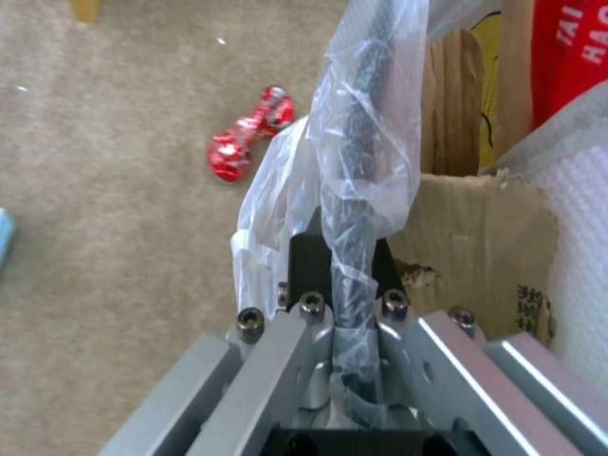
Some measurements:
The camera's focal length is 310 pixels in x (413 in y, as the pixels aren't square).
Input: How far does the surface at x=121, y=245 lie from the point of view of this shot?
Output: The camera is 363 millimeters from the surface at x=121, y=245.
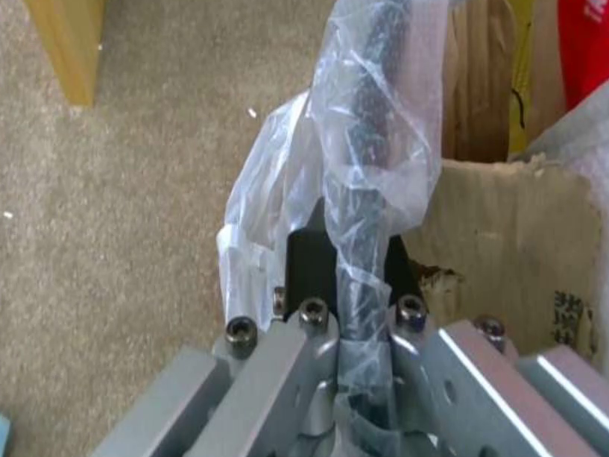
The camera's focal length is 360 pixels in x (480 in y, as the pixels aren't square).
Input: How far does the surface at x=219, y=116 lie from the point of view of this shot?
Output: The camera is 434 millimeters from the surface at x=219, y=116.
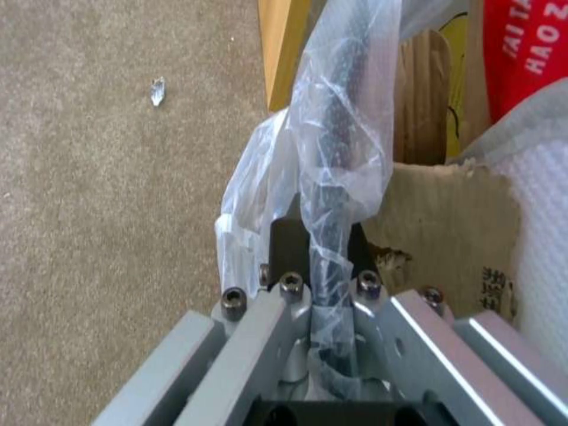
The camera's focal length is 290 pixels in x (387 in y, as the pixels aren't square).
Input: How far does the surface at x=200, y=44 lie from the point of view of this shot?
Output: The camera is 464 millimeters from the surface at x=200, y=44.
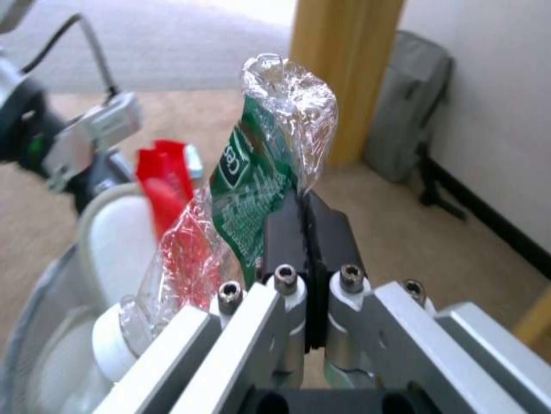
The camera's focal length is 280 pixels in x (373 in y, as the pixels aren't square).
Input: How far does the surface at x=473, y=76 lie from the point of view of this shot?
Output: The camera is 916 millimeters from the surface at x=473, y=76.
